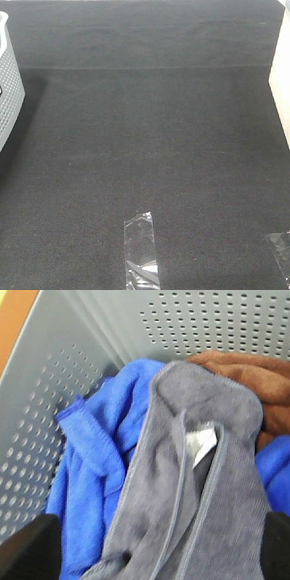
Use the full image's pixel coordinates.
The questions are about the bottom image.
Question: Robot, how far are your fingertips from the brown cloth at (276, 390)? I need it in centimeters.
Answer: 22.3 centimeters.

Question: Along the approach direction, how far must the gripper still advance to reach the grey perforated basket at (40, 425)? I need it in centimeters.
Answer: 14.7 centimeters.

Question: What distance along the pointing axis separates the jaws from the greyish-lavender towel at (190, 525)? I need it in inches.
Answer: 3.4 inches.

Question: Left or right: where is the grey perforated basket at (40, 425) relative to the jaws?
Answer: Left.

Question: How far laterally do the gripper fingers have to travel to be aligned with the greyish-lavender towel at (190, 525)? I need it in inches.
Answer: 0.8 inches to the right.

